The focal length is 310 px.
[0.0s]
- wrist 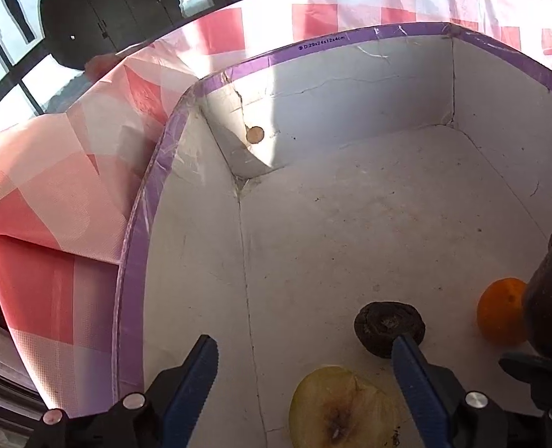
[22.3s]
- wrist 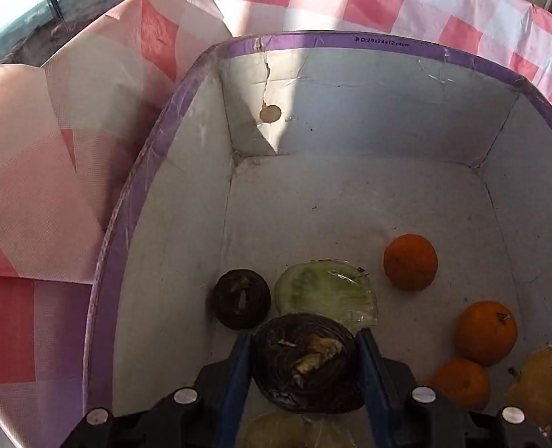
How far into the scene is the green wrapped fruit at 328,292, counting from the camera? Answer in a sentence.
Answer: The distance from the camera to the green wrapped fruit at 328,292 is 17.7 cm.
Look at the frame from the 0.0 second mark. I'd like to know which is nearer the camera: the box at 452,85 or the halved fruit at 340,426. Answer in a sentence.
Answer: For the box at 452,85 versus the halved fruit at 340,426, closer to the camera is the halved fruit.
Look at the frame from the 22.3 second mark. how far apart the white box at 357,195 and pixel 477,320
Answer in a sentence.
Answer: The actual distance between the white box at 357,195 and pixel 477,320 is close to 13.8 cm.
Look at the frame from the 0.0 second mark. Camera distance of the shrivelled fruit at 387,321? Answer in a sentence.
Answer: Measured from the camera, the shrivelled fruit at 387,321 is 15.6 cm away.
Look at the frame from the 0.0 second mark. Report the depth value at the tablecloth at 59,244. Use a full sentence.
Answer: The distance between the camera and the tablecloth at 59,244 comes out to 10.9 cm.
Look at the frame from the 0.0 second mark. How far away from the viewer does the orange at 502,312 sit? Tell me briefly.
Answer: The orange at 502,312 sits 12.8 cm from the camera.
